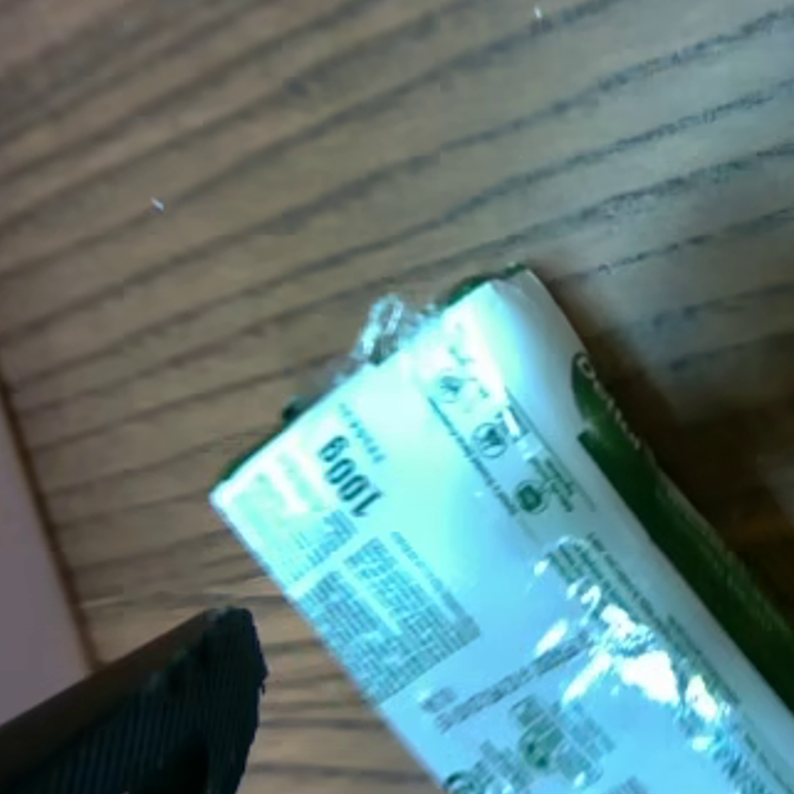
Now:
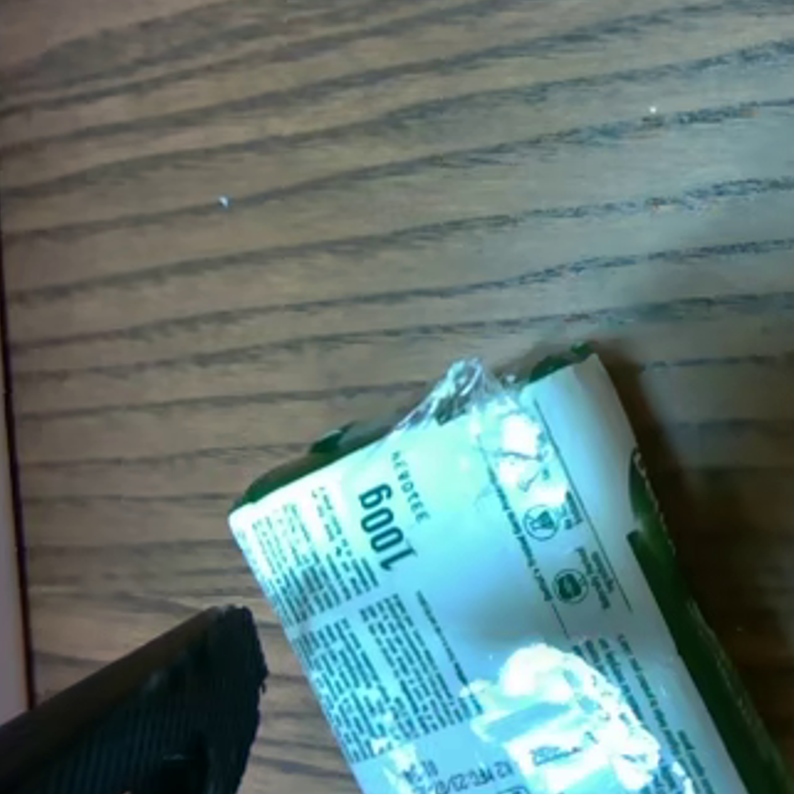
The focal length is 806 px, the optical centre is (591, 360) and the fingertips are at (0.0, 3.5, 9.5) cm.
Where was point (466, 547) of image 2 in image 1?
[425, 480]
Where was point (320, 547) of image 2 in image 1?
[297, 508]
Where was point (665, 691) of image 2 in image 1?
[646, 580]
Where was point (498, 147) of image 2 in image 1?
[398, 88]
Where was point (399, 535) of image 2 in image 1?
[363, 481]
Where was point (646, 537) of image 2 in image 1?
[599, 436]
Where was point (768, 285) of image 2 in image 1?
[691, 163]
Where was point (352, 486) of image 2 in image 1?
[310, 444]
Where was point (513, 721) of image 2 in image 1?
[509, 636]
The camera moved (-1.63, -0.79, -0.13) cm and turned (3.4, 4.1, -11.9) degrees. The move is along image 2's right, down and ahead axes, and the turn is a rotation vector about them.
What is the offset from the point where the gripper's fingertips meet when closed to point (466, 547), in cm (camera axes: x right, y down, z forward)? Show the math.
In image 1: (425, 480)
Lens distortion: small
Corrected for the turn = (425, 480) rotated by (-3.4, -4.1, 11.9) degrees = (335, 488)
Shift in x = 335 - 466 = -131 px
Pixels from centre = 335 - 591 = -256 px
Depth = (focal length * move right - pixels from centre * move ahead) / shift = (806 * (-1.63) - (-256) * (-0.13)) / (-131) = (-1313.78 - 33.28) / (-131) = -1347.06 / (-131) = 10.3 cm
Right of the camera = (x - centre x) * depth / focal length = (466 - 591) * 10.3 / 806 = -1.6 cm
Down from the camera = (y - centre y) * depth / focal length = (547 - 360) * 10.3 / 806 = 2.4 cm
Offset = (right, down, depth) - fingertips = (-1.6, 2.4, 10.3) - (0.0, 3.5, 9.5) = (-1.6, -1.1, 0.8) cm
Would the fingertips close on that exact spot? maybe
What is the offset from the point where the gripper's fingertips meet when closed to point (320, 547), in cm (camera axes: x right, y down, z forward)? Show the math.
In image 1: (297, 508)
Lens distortion: small
Corrected for the turn = (297, 508) rotated by (-3.4, -4.1, 11.9) degrees = (196, 490)
Shift in x = 196 - 320 = -124 px
Pixels from centre = 196 - 591 = -395 px
Depth = (focal length * move right - pixels from centre * move ahead) / shift = (806 * (-1.63) - (-395) * (-0.13)) / (-124) = (-1313.78 - 51.35) / (-124) = -1365.13 / (-124) = 11.0 cm
Right of the camera = (x - centre x) * depth / focal length = (320 - 591) * 11.0 / 806 = -3.7 cm
Down from the camera = (y - centre y) * depth / focal length = (547 - 360) * 11.0 / 806 = 2.6 cm
Offset = (right, down, depth) - fingertips = (-3.7, 2.6, 11.0) - (0.0, 3.5, 9.5) = (-3.7, -0.9, 1.5) cm
Would the fingertips close on that exact spot? no
